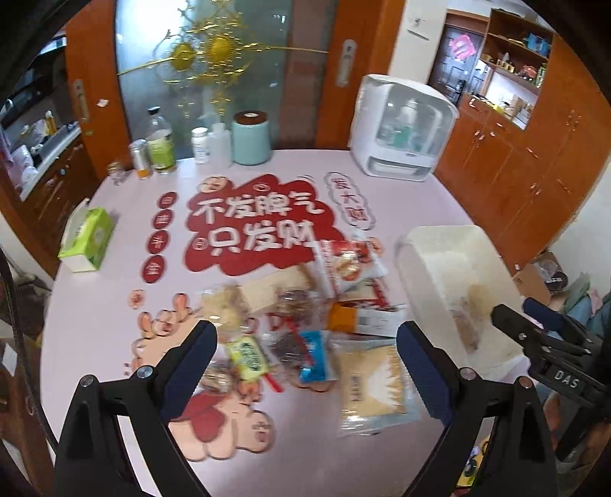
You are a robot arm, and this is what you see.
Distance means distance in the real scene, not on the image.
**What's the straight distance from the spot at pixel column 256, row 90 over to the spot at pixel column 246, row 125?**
About 14.8 centimeters.

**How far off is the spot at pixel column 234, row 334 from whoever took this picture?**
32.2 centimeters.

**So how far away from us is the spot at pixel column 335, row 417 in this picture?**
The spot at pixel column 335, row 417 sits about 26.6 centimeters away.

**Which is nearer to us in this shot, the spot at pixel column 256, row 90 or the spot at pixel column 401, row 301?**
It looks like the spot at pixel column 401, row 301 is nearer.

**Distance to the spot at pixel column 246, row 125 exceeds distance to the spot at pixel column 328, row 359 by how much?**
About 19.0 centimeters further away.

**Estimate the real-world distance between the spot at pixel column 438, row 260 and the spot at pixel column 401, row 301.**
I get 15.5 centimeters.

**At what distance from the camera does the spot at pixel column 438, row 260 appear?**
45.2 centimeters.

